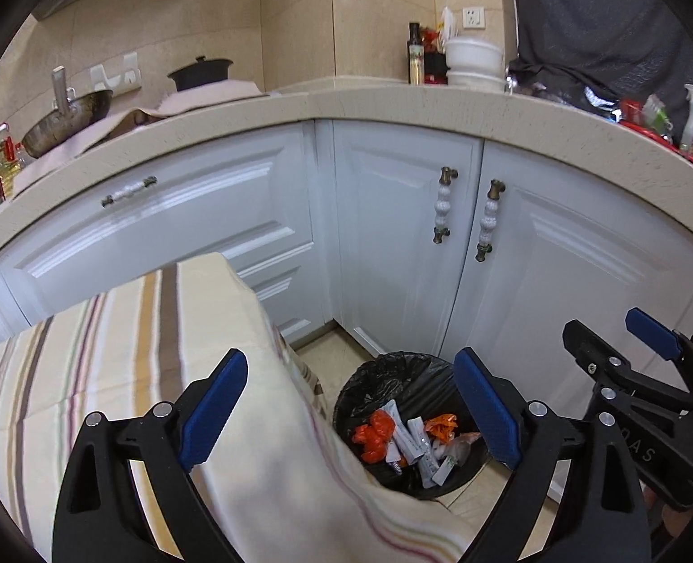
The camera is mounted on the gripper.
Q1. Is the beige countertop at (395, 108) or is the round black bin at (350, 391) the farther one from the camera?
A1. The round black bin.

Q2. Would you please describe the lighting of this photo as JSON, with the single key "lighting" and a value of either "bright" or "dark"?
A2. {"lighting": "bright"}

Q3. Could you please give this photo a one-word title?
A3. Kitchen

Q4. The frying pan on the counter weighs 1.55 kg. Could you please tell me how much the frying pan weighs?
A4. The frying pan weighs 1.55 kg.

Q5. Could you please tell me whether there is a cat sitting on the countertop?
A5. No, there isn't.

